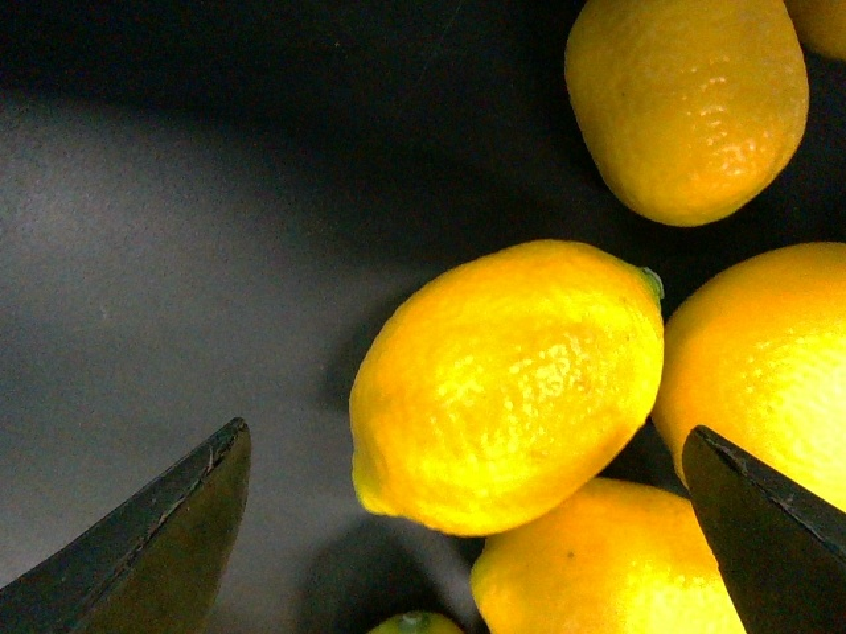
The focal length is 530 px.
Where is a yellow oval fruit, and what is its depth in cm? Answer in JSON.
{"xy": [509, 379], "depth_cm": 10.1}
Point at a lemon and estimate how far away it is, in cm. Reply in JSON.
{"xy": [756, 340], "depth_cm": 11.7}
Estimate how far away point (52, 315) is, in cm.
13.5
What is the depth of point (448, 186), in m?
0.152
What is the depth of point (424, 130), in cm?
14.9
